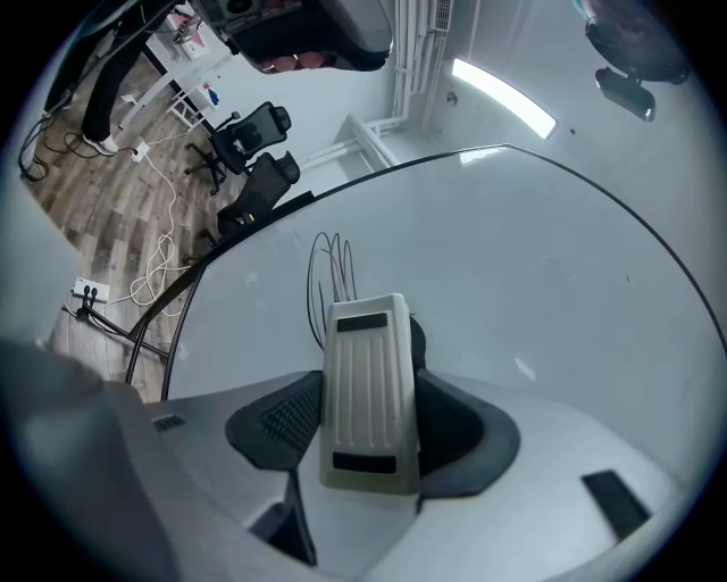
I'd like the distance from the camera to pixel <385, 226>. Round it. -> 21 cm
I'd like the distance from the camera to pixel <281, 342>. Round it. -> 15 cm
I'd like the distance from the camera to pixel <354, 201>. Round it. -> 27 cm
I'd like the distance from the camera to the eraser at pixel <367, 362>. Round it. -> 9 cm
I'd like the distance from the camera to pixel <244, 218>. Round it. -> 88 cm
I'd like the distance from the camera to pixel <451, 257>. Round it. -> 15 cm
